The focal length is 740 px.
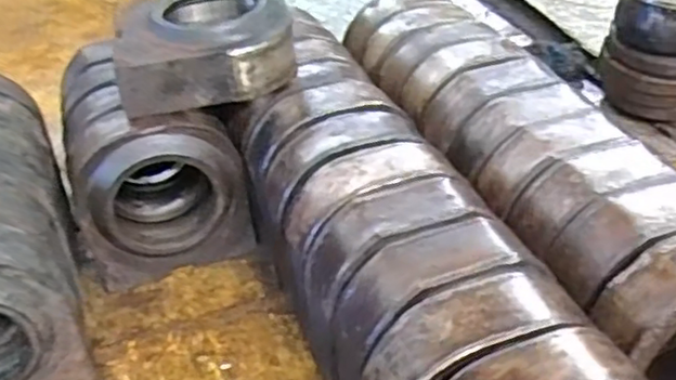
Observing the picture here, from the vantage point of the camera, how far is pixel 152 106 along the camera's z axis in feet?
3.975

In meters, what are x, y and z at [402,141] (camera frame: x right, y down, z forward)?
(0.101, -0.076, 1.153)

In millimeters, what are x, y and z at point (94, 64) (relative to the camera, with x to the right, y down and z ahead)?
(-479, -247, 1465)

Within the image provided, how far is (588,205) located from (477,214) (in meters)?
0.151

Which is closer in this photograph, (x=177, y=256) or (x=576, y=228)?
(x=576, y=228)

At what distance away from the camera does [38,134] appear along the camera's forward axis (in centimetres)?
145.1

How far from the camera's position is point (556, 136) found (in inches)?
44.16

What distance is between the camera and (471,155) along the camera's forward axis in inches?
46.48

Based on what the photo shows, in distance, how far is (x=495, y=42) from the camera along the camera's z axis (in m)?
1.375

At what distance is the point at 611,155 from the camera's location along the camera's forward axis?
1.066 m

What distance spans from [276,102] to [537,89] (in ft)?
1.458

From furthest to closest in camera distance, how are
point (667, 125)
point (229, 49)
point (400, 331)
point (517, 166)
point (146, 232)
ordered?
point (667, 125) → point (146, 232) → point (229, 49) → point (517, 166) → point (400, 331)

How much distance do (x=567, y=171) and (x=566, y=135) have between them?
0.103 meters

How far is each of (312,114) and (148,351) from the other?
1.561ft

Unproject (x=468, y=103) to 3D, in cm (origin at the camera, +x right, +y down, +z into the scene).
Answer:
(21.7, -14.4, 122.9)

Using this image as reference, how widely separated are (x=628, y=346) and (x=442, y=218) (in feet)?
0.905

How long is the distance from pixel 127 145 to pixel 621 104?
1088 millimetres

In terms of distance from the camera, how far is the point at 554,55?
1.900 meters

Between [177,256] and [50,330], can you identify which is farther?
[177,256]

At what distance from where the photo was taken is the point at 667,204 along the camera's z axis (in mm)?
967

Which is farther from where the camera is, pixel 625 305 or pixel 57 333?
pixel 57 333

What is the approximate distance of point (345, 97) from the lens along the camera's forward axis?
4.014 feet

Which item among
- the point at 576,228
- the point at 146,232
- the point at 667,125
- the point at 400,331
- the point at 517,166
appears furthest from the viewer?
the point at 667,125
